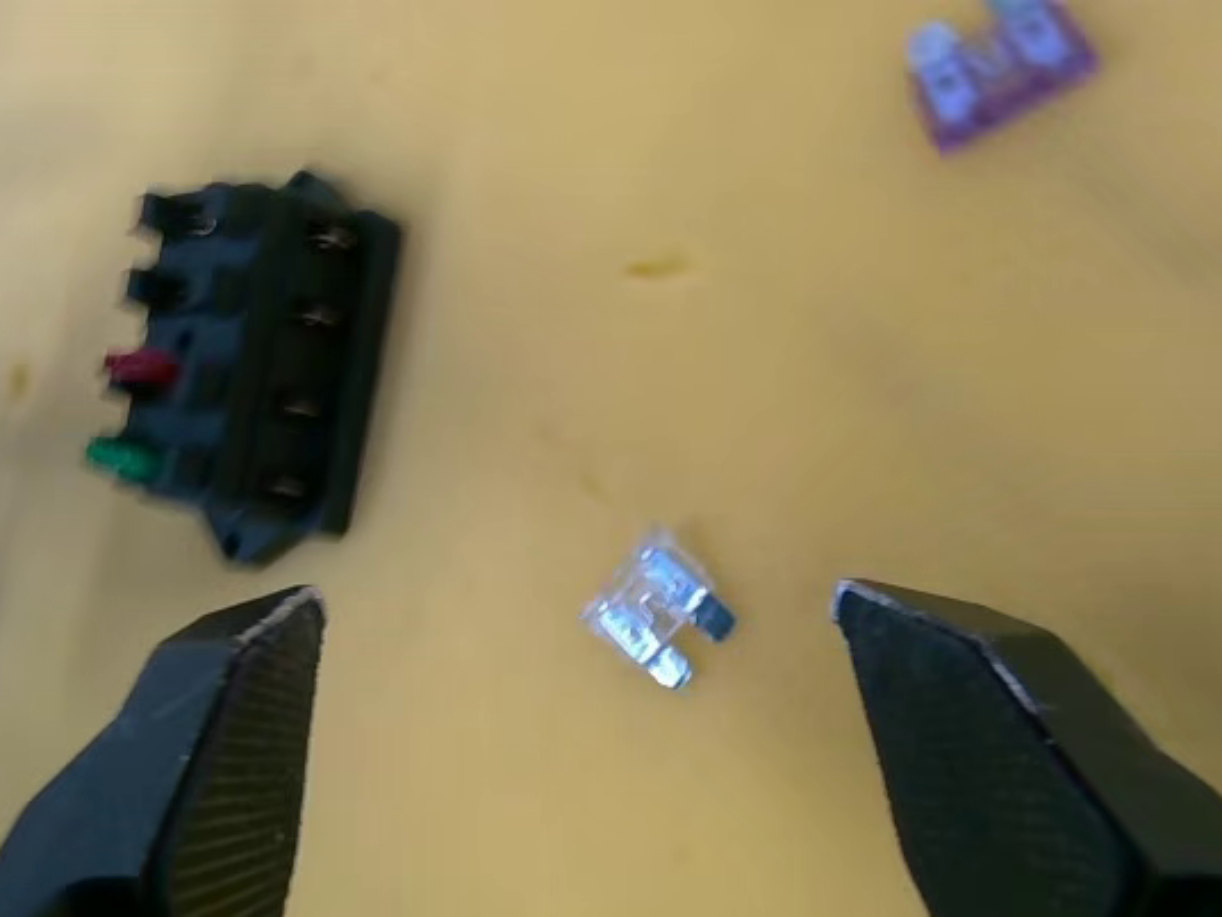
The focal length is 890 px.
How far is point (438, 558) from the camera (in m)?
0.163
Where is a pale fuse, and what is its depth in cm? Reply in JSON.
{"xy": [654, 613], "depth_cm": 13.3}
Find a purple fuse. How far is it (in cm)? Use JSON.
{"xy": [1000, 62], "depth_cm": 10.7}
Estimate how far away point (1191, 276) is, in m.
0.097
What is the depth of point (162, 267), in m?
0.179
